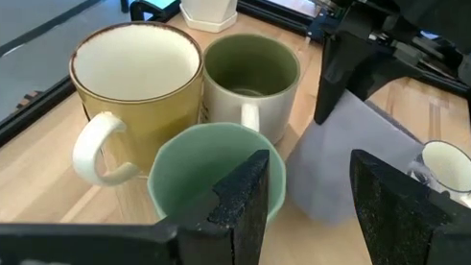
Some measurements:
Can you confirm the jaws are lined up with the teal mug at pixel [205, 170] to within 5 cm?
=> no
